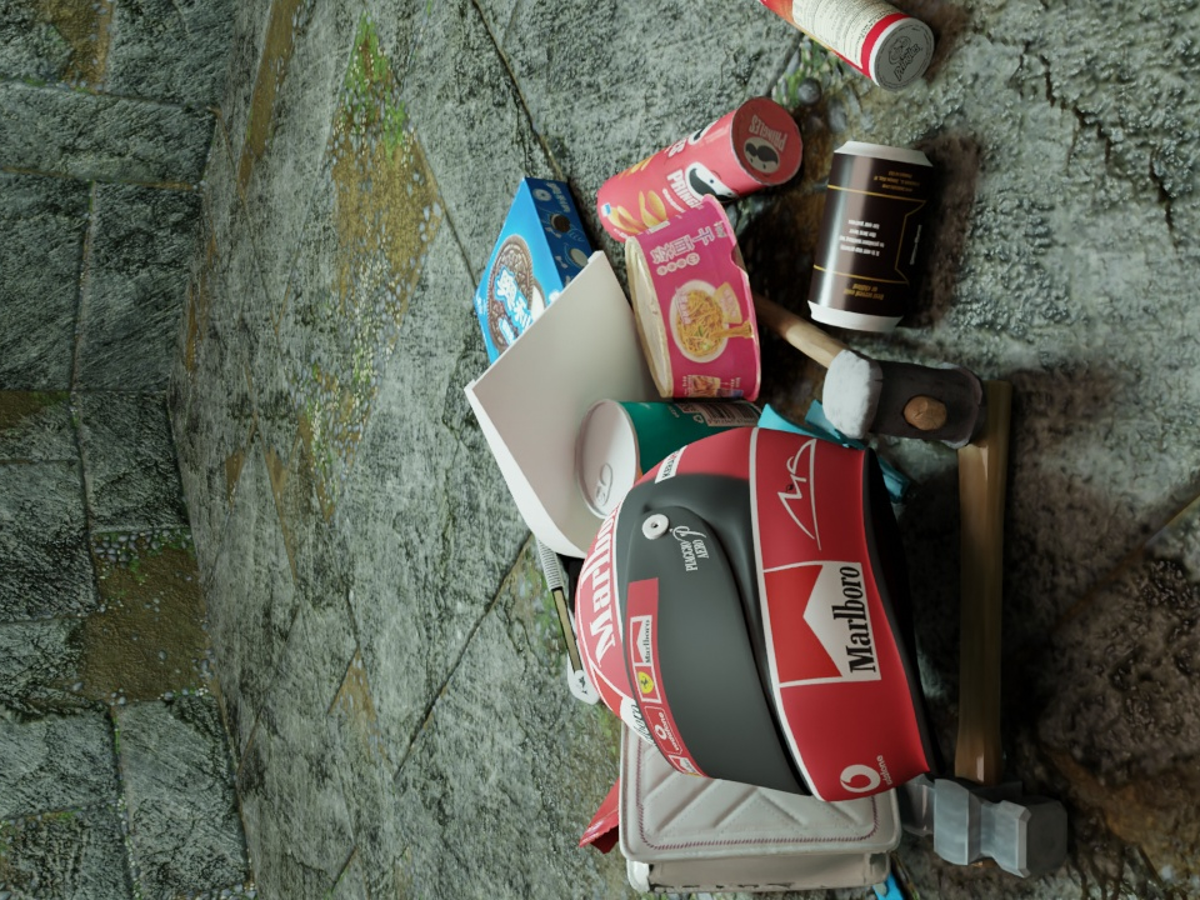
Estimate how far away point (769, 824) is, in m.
0.80
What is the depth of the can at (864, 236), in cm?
83.7
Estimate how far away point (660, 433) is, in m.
0.94
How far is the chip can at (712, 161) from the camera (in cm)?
102.9
